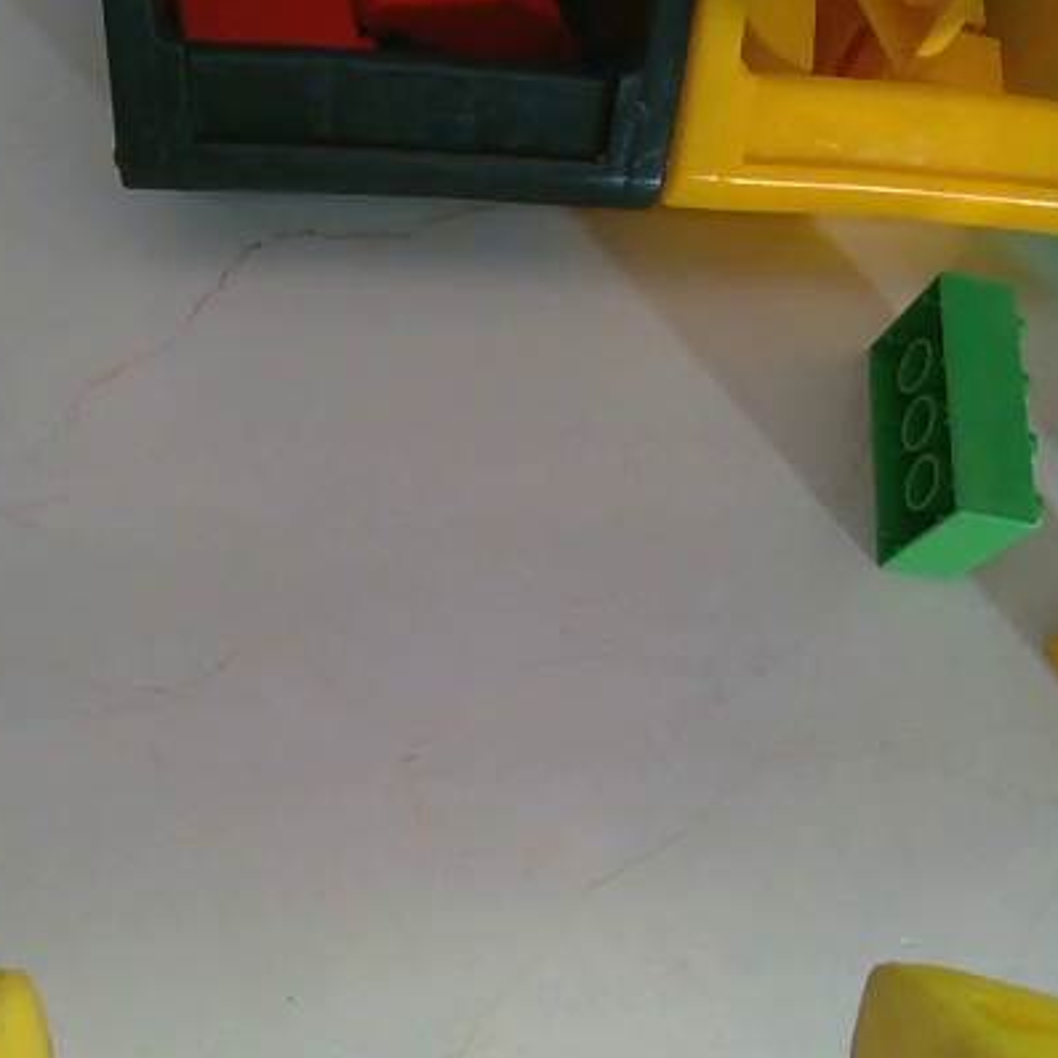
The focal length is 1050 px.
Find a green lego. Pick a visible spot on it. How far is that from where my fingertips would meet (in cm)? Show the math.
Where the fingertips would meet: at (450, 1022), depth ≈ 9.4 cm
Green lego: at (950, 409), depth ≈ 23.1 cm
Ahead = object depth - fingertip depth = 23.1 - 9.4 = 13.7 cm
Right of the fingertips ≈ 11.3 cm
Down from the fingertips ≈ -8.4 cm
Total distance = √(ahead² + right² + down²) = √(13.7² + 11.3² + (-8.4)²) = 19.6 cm
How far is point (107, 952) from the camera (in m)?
0.194
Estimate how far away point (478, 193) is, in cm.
23.2
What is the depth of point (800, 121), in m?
0.234
